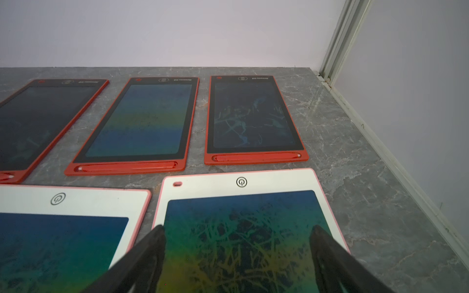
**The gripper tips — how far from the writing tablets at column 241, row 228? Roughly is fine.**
Distance is 3 inches.

